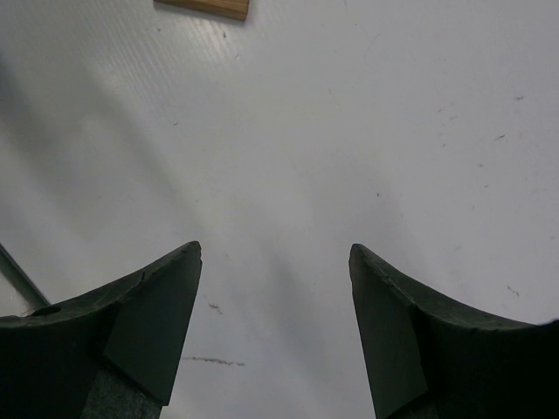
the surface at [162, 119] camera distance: 23 centimetres
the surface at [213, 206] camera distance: 25 centimetres
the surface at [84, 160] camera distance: 22 centimetres
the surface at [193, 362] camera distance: 27 centimetres
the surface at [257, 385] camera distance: 28 centimetres
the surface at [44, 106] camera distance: 21 centimetres
